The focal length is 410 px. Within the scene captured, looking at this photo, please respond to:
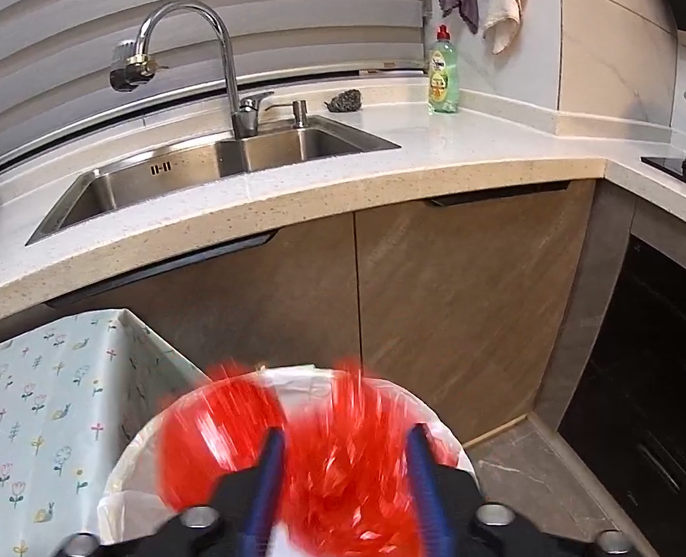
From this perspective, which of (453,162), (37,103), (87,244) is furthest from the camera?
(37,103)

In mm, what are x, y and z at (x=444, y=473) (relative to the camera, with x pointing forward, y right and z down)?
(89, 25, 47)

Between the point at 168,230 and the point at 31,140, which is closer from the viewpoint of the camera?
the point at 168,230

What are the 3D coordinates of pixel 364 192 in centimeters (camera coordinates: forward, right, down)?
(49.3, 2.6, -10.5)

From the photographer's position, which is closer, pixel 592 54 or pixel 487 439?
pixel 592 54

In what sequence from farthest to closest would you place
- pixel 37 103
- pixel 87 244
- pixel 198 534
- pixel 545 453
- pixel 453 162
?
pixel 545 453 → pixel 37 103 → pixel 453 162 → pixel 87 244 → pixel 198 534

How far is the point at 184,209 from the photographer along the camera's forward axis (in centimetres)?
44.1

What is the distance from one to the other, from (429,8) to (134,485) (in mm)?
1234

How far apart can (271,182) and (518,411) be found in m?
0.882

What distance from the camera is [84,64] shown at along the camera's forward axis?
733 mm

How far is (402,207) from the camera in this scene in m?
0.539

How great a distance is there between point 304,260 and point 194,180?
1.590ft

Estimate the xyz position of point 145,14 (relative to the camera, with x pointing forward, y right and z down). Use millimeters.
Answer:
(737, -456, -644)

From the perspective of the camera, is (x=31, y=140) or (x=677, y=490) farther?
(x=31, y=140)

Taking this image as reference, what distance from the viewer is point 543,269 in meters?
0.723

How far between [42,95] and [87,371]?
83.7 centimetres

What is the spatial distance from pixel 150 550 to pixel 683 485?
0.945 meters

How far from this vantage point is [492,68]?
843 millimetres

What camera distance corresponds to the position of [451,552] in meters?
0.064

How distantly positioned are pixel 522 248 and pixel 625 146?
0.420 meters

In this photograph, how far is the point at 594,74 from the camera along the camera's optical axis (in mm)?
694

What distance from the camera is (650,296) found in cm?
60.5

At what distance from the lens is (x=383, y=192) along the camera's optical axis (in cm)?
50.3
